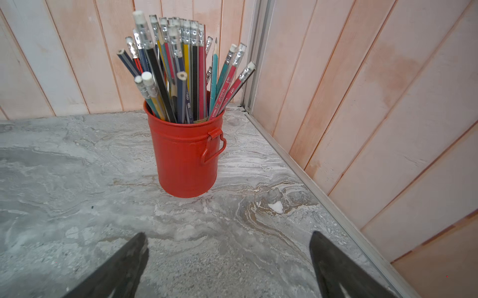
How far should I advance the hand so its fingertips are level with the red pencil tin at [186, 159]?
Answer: 4.1 inches from the fingertips.
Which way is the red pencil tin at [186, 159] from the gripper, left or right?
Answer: It's left for the red pencil tin at [186, 159].
